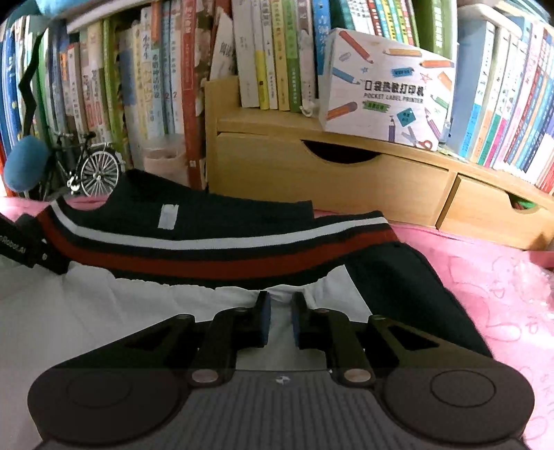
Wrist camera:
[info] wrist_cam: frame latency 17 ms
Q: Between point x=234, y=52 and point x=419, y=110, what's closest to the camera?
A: Comparing point x=234, y=52 with point x=419, y=110, the nearer to the camera is point x=419, y=110.
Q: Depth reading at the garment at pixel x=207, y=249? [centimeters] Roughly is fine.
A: From the lens, the garment at pixel x=207, y=249 is about 17 centimetres away.
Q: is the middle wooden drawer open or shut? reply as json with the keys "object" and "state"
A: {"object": "middle wooden drawer", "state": "shut"}
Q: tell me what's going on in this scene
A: a white piece of clothing with a black, white and reddish-brown striped band is spread out on a pink surface, with black gripper fingers in front of it. behind it there's a wooden desk organizer with a row of books and a white box with stationery pictures on it. a small model bicycle stands off to the left.
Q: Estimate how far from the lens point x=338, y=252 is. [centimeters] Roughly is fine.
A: From the lens, point x=338, y=252 is about 16 centimetres away.
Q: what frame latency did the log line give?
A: the log line gave a frame latency of 17 ms.
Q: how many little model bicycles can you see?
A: just one
